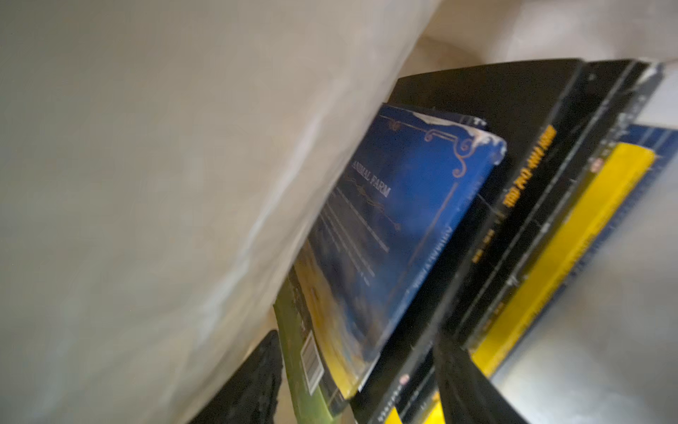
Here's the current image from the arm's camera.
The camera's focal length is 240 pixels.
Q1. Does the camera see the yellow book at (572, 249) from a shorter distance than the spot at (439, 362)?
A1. no

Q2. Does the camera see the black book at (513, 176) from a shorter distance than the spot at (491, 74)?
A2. yes

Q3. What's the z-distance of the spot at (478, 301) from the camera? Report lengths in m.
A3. 0.119 m

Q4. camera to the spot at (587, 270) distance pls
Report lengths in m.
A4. 0.115 m

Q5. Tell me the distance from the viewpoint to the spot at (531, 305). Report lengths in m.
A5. 0.115 m

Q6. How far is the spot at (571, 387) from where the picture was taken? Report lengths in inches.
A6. 4.2 in

